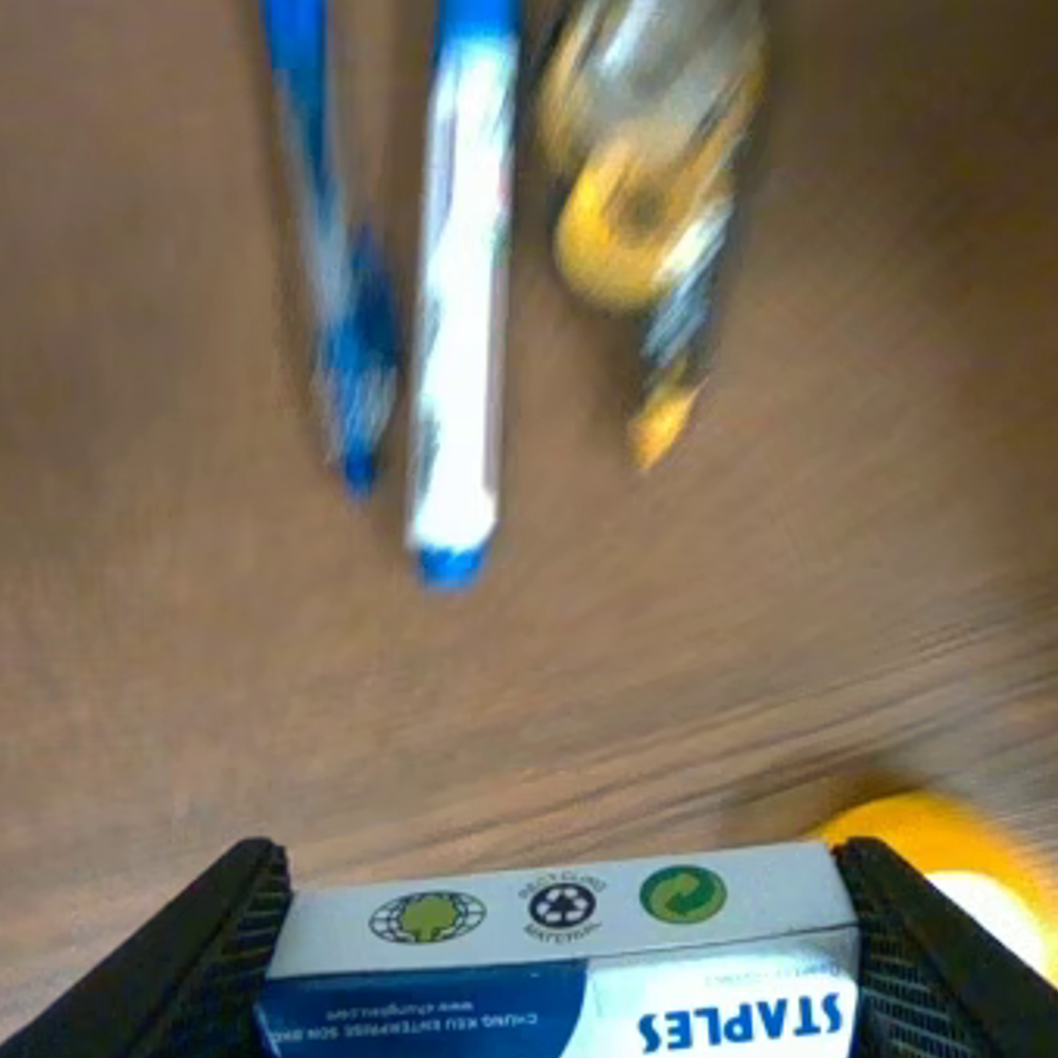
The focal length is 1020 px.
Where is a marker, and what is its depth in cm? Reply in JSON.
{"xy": [463, 235], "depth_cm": 19.5}
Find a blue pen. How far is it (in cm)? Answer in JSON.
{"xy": [344, 269], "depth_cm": 20.0}
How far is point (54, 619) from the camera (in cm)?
21.2
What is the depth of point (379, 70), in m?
0.206
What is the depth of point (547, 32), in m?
0.203
